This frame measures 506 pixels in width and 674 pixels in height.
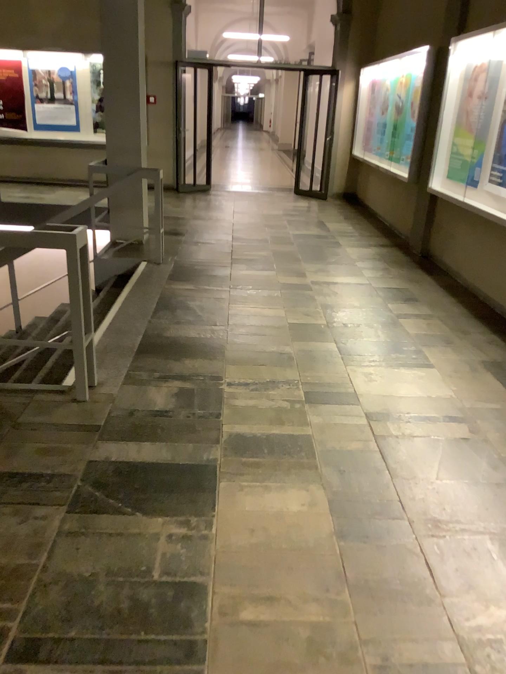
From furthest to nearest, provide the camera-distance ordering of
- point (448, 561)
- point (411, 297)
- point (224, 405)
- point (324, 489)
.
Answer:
1. point (411, 297)
2. point (224, 405)
3. point (324, 489)
4. point (448, 561)

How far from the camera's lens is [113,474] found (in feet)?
7.89

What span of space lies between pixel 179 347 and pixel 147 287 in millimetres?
1345

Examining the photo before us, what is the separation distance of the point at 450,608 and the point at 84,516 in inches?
53.1

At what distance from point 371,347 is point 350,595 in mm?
2201

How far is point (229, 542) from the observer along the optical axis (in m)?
2.06

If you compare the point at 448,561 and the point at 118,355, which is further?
the point at 118,355

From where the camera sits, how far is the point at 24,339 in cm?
458

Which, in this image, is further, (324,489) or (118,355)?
(118,355)

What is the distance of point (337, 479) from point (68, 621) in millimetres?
1219

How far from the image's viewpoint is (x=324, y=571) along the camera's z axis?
194 centimetres

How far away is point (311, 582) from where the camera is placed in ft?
6.22

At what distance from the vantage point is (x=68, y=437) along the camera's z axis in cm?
264

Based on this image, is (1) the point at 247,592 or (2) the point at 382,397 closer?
(1) the point at 247,592

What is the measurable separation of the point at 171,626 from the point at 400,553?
864mm

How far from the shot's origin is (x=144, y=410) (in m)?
2.91

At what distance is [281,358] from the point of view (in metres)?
3.61

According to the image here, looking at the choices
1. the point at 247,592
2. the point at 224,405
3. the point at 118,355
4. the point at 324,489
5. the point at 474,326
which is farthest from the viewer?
the point at 474,326

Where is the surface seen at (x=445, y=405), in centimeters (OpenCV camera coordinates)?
(109, 43, 314)

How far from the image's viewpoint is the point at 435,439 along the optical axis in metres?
2.80

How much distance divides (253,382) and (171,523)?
1266mm

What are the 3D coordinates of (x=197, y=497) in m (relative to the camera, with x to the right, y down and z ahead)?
(-0.22, 0.69, 2.29)

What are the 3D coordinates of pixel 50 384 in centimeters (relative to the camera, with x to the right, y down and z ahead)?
(-132, 36, 363)
